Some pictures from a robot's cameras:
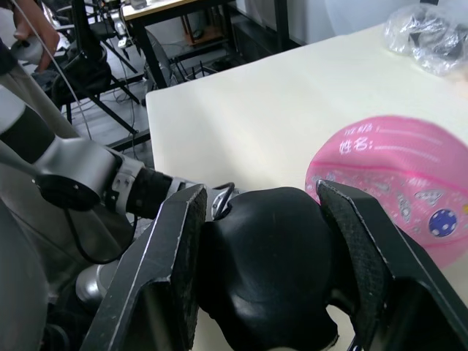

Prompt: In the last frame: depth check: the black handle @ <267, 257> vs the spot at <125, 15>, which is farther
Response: the spot at <125, 15>

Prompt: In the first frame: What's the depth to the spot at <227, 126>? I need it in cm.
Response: 62.7 cm

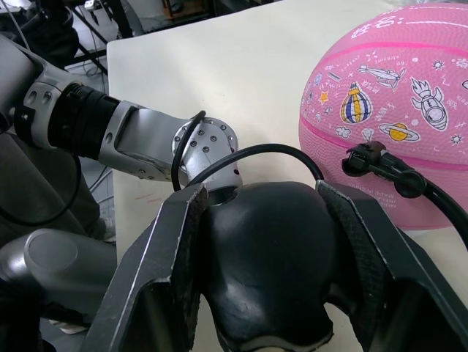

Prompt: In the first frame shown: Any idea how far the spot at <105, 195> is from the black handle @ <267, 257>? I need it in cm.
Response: 29.8 cm

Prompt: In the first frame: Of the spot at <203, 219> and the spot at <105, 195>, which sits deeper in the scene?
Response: the spot at <105, 195>

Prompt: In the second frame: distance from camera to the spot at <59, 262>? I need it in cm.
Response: 36.1 cm

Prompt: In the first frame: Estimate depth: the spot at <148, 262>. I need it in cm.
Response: 6.1 cm

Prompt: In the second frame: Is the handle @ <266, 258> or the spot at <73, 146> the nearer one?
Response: the handle @ <266, 258>

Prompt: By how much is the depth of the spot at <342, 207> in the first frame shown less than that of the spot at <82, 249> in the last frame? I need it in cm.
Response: 30.7 cm

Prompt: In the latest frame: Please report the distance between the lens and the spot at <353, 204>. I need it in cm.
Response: 7.4 cm

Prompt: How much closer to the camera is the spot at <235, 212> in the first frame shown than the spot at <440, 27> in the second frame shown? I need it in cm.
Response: 8.7 cm

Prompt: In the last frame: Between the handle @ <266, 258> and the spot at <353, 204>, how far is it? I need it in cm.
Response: 2.7 cm

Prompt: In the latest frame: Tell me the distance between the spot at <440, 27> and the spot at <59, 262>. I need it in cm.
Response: 44.6 cm

